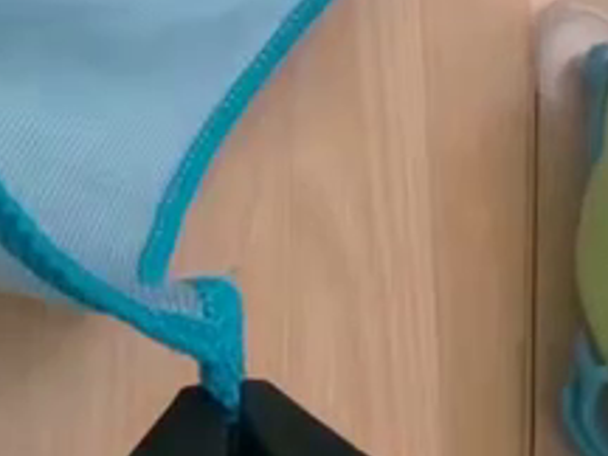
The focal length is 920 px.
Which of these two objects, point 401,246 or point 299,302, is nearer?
point 299,302

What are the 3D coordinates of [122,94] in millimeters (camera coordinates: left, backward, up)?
(42, -208, 31)

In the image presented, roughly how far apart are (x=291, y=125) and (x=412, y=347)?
6.6 cm

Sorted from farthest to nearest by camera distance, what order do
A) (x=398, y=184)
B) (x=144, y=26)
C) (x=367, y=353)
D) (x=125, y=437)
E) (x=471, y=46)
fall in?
(x=471, y=46)
(x=398, y=184)
(x=367, y=353)
(x=144, y=26)
(x=125, y=437)

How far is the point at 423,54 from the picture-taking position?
28.0 centimetres

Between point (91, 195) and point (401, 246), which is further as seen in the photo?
point (401, 246)

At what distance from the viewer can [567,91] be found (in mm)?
313

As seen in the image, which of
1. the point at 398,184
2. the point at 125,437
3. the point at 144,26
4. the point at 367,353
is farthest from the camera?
the point at 398,184

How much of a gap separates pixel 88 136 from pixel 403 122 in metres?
0.101

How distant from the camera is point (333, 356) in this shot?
0.747 feet

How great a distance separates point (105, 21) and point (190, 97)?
28mm

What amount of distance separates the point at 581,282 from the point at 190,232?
0.385ft

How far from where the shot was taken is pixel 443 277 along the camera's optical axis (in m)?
0.257

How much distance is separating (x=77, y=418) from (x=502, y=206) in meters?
0.148

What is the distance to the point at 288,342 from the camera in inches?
8.70

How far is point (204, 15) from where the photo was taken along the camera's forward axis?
0.225 meters

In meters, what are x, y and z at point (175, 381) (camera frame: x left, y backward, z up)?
(0.029, -0.200, -0.034)

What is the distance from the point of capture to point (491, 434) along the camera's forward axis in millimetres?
251

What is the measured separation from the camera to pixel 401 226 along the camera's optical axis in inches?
10.00

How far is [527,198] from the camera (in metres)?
0.288

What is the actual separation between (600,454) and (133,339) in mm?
136

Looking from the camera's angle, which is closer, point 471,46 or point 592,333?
point 592,333

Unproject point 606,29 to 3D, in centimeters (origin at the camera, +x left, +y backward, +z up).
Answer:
(-10.1, -33.7, 6.7)
